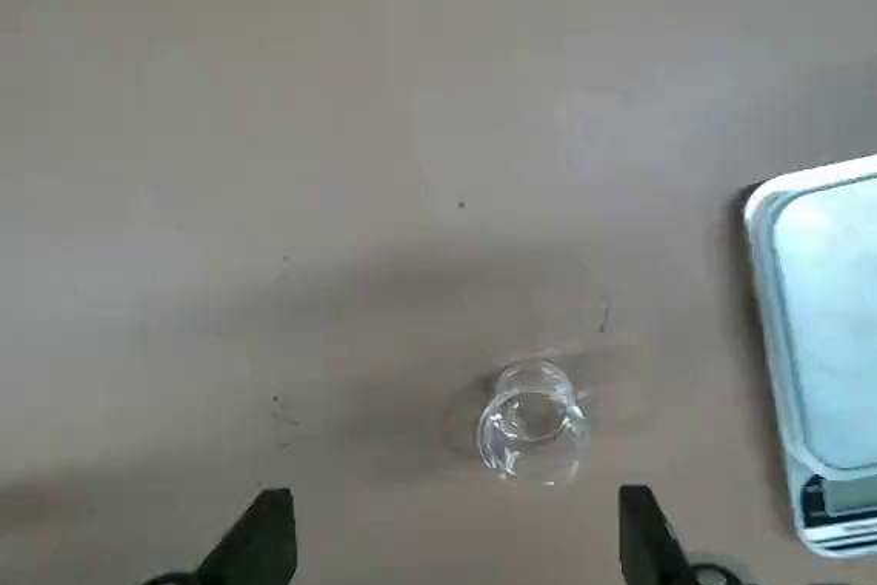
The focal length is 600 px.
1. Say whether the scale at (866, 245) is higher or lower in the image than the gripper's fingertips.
higher
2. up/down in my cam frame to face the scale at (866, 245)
up
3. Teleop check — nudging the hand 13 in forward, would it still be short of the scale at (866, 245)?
no
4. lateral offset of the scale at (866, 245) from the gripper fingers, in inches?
right 7.2
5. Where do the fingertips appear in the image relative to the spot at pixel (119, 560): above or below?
above
